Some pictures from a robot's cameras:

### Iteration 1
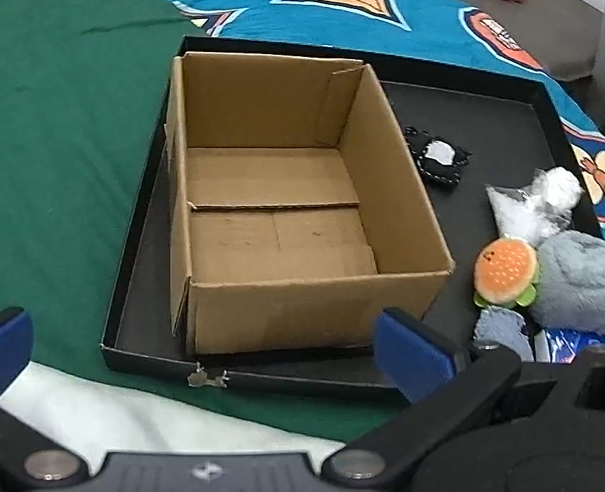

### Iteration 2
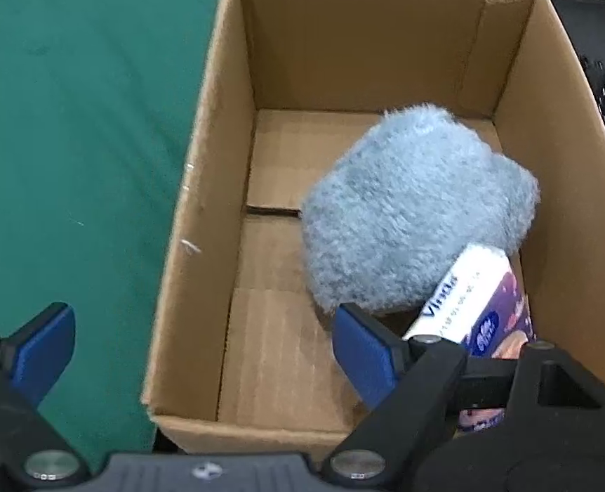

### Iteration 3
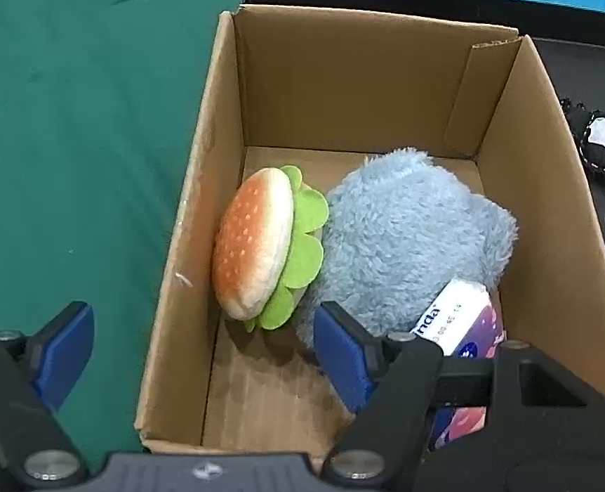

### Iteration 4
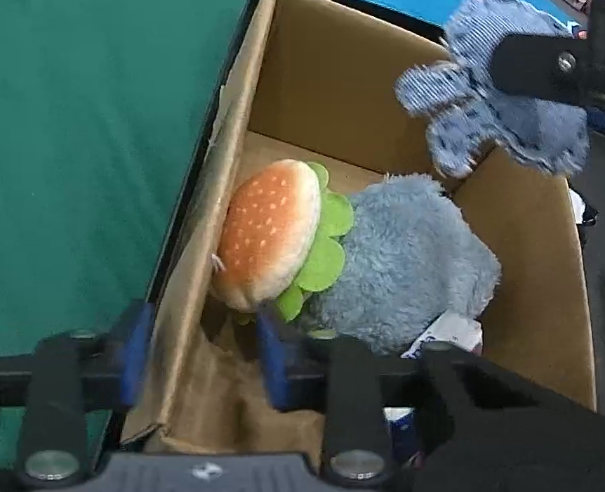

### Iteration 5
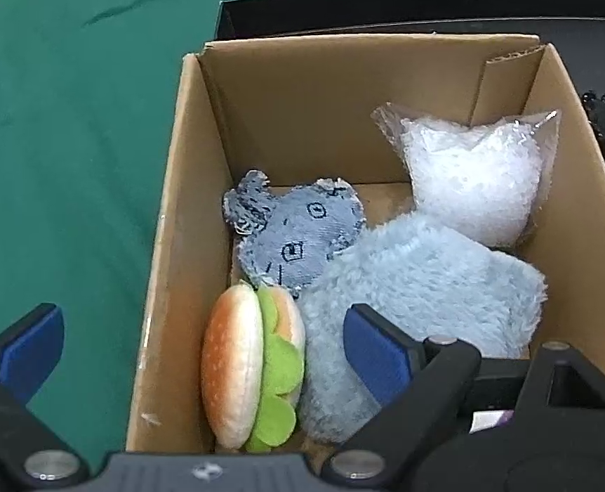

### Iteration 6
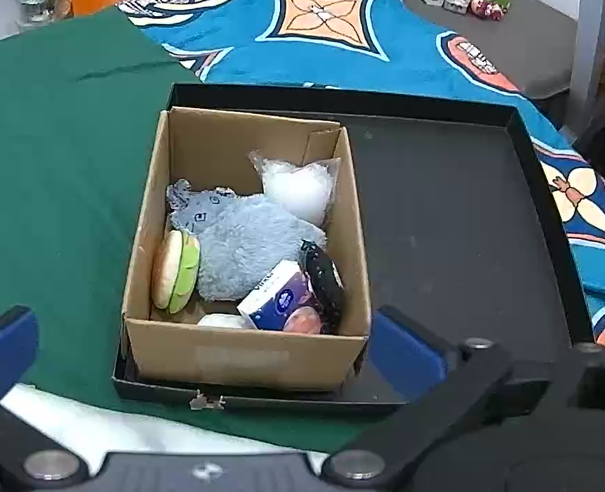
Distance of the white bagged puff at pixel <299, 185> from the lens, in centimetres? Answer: 41.7
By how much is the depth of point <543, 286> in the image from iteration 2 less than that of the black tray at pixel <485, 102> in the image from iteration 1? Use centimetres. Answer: 32.3
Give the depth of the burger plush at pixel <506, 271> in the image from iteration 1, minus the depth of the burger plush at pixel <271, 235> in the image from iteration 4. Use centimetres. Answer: 21.0
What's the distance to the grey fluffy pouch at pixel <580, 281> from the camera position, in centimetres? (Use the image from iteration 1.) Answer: 34.8
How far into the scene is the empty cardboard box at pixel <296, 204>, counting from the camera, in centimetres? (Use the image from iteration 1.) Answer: 40.1
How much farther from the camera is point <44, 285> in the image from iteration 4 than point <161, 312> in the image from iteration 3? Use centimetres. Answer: 7.6
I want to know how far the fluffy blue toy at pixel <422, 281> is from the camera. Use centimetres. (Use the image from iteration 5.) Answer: 15.8
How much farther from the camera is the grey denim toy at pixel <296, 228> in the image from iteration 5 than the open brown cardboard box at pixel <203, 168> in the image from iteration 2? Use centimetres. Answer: 6.2
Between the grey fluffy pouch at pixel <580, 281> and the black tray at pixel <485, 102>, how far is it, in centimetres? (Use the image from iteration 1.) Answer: 26.1
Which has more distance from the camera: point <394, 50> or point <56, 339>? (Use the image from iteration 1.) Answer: point <394, 50>
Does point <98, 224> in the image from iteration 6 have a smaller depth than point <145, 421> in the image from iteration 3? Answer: no
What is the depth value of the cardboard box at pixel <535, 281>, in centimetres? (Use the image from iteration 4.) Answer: 21.6
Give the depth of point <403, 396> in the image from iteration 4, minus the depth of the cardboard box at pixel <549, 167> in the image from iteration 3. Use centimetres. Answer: -10.5
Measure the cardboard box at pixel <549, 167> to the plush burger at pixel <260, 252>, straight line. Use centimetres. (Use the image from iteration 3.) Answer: 12.7
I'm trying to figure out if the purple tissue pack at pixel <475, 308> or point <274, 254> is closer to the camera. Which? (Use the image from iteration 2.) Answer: purple tissue pack at pixel <475, 308>
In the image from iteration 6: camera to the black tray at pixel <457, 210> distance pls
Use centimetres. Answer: 51.3
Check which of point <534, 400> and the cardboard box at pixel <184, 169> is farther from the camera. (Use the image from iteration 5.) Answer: cardboard box at pixel <184, 169>
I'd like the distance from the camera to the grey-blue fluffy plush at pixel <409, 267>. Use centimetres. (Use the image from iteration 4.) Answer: 18.5
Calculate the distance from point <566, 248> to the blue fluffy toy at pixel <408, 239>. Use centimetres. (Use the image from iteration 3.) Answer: 6.7
